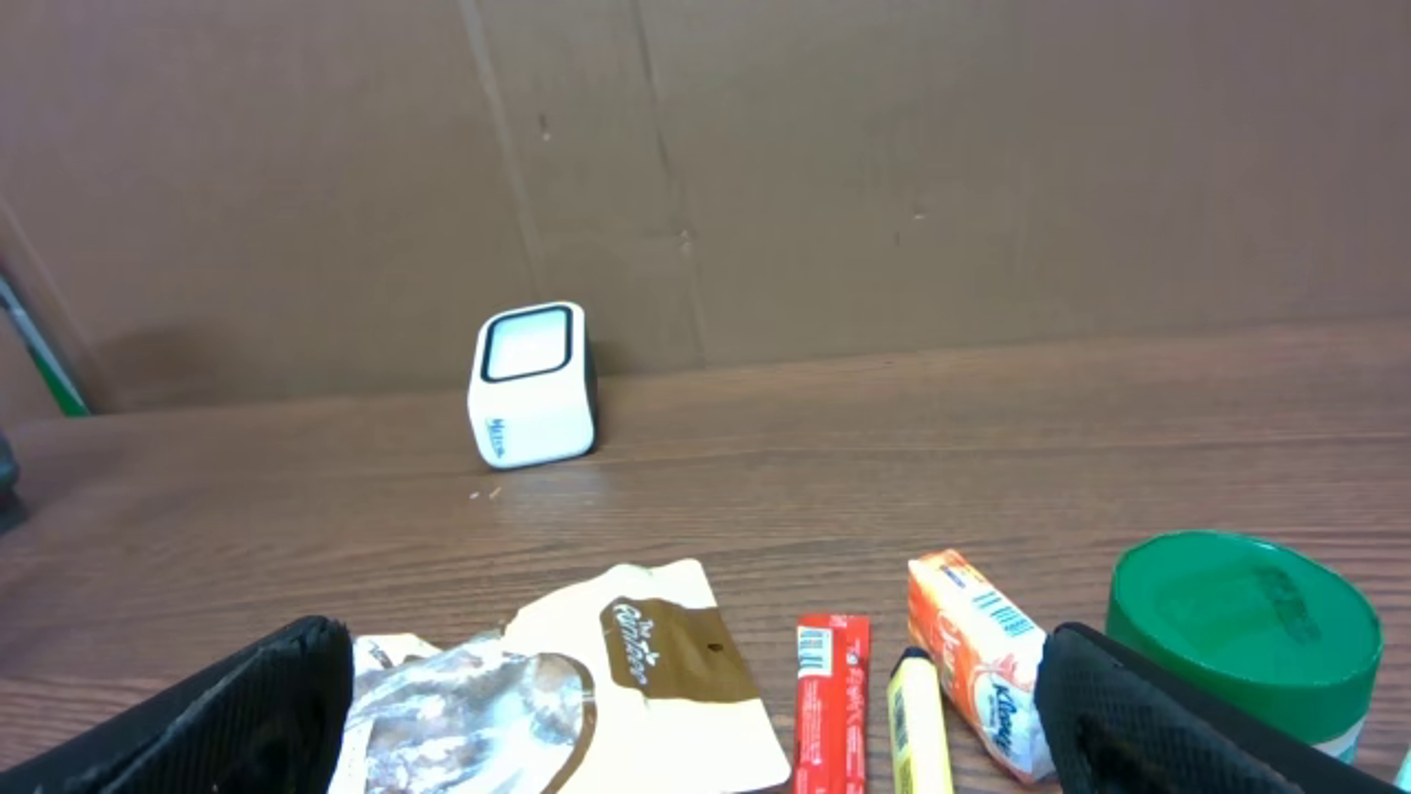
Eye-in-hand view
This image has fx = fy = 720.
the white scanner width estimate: 9.4 centimeters
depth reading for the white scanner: 52.8 centimeters
